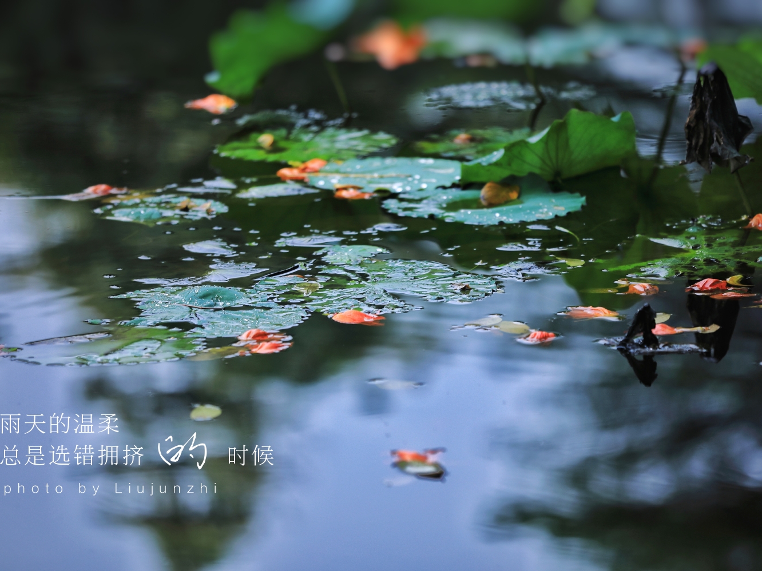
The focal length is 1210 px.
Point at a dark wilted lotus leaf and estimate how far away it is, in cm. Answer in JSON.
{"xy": [715, 123], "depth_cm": 142.4}
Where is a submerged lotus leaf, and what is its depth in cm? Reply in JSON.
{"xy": [379, 286], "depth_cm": 129.9}
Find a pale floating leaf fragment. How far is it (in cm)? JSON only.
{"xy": [274, 191], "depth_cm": 164.6}
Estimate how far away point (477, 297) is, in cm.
127.4
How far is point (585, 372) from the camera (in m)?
1.144
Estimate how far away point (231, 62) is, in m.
1.860
